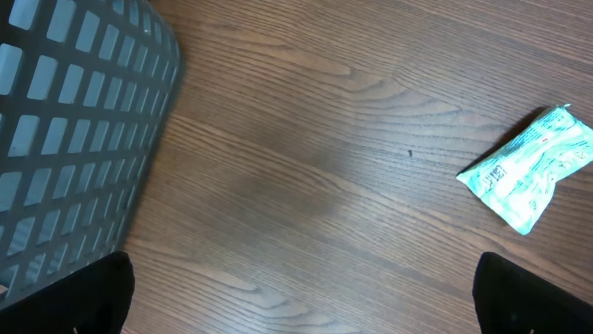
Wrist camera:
**Question:** Next target the grey basket @ (80, 60): what gripper-frame move gets the fingertips there (cm)?
**Answer:** Left 14.8 cm, up 3.4 cm, forward 15.3 cm

**Question:** How far off is the teal packet @ (512, 179) from the hand's fingertips (cm)?
**Answer:** 33.3 cm

